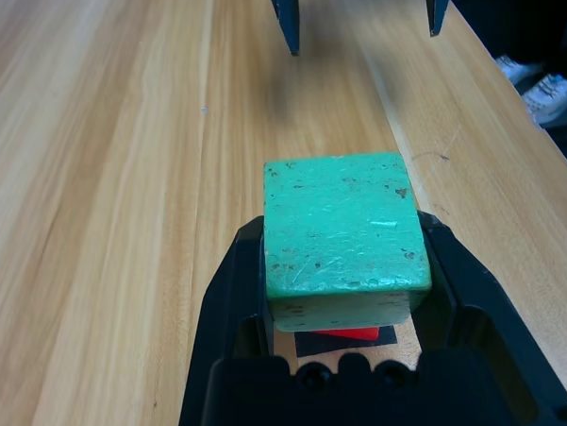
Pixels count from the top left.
Q: the point at (521, 219) vs the point at (7, 176), which is further away
A: point at (7, 176)
Q: The point at (378, 341) closer than the point at (504, 128)? Reply YES or NO.
A: YES
Q: Depth of the point at (125, 228) from the viewer in cm? Digits only.
A: 25.0
Q: In this picture, how far from the camera is the point at (25, 366) in cm? Digits only.
A: 20.7
